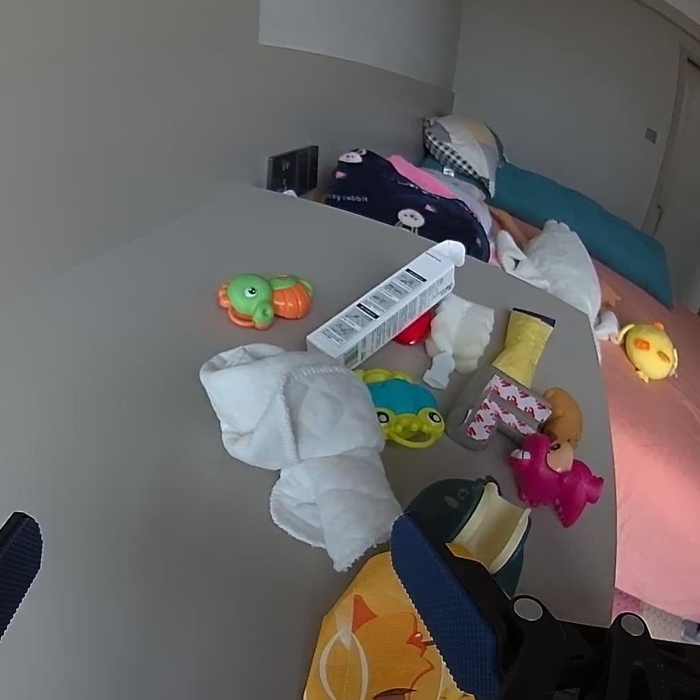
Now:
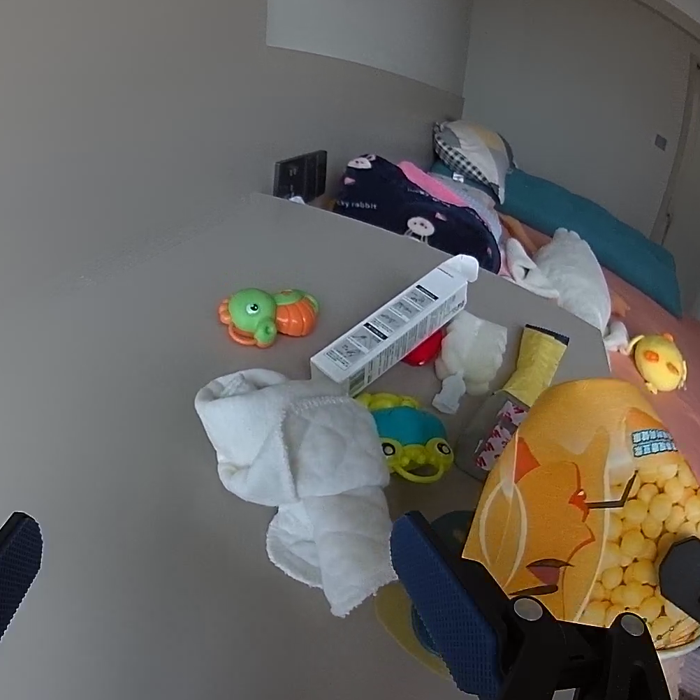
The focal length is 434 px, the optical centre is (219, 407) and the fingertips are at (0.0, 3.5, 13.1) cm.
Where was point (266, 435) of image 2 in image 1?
[268, 399]
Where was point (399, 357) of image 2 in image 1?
[391, 336]
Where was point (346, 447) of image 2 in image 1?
[343, 410]
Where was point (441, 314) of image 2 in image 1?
[430, 295]
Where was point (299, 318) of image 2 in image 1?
[294, 301]
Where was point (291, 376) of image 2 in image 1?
[289, 349]
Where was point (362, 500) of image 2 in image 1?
[360, 460]
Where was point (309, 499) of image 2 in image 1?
[309, 460]
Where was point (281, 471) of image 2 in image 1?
[283, 433]
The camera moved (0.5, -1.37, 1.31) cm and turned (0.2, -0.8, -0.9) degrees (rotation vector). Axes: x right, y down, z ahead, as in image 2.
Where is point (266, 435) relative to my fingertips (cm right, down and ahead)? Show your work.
Match in image 1: (268, 399)
Lens distortion: small
Without the rotation = (268, 399) rotated by (-0.2, 0.8, 0.9) degrees = (274, 401)
Parallax in y = 401 - 435 = -34 px
Pixels from centre = 401 - 407 = -6 px
Depth = (focal length × move down - pixels from centre × move ahead) / parallax = (434 × (-1.37) - (-6) × 1.31) / (-34) = (-594.58 - (-7.86)) / (-34) = -586.72 / (-34) = 17.3 cm
Right of the camera = (x - centre x) × depth / focal length = (266 - 219) × 17.3 / 434 = 1.9 cm
Down from the camera = (y - centre y) × depth / focal length = (435 - 407) × 17.3 / 434 = 1.1 cm
Offset = (right, down, depth) - fingertips = (1.9, 1.1, 17.3) - (0.0, 3.5, 13.1) = (1.9, -2.4, 4.2) cm
Is that point where the fingertips would close? no
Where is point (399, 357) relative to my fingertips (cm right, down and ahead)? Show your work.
Match in image 1: (391, 336)
Lens distortion: too large to triangulate
Depth by eye ≈ 27.0 cm
Right of the camera ≈ 12.0 cm
Down from the camera ≈ -3.4 cm
Offset = (right, down, depth) - fingertips = (12.0, -3.4, 27.0) - (0.0, 3.5, 13.1) = (12.0, -6.9, 13.9) cm
Is that point where the fingertips would close? no
